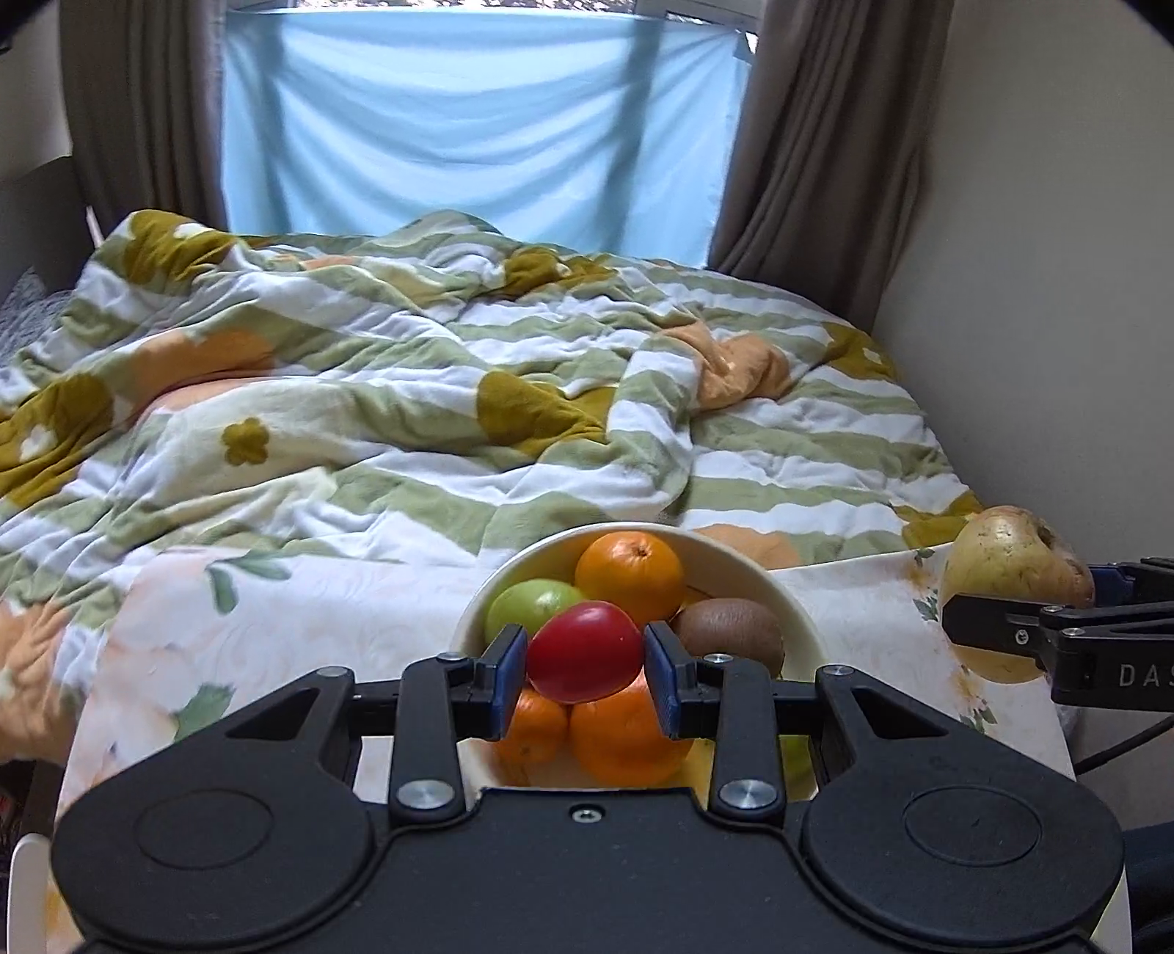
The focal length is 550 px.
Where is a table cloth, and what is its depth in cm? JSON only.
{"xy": [293, 624], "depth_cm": 26.9}
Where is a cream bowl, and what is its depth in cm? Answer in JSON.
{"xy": [797, 613], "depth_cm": 27.9}
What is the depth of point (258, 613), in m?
0.267
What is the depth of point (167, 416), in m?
0.552
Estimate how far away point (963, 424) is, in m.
0.879
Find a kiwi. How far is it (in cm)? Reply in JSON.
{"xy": [729, 633], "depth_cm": 25.3}
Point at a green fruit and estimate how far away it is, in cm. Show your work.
Pixel: (530, 603)
Opposite edges: (483, 637), (563, 581)
Span in the image = sqrt((563 - 483)**2 + (637 - 581)**2) = 98 px
True span ~ 4.6 cm
Distance = focal length * true span / span in the image = 550 * 4.6 / 98 = 25.8 cm
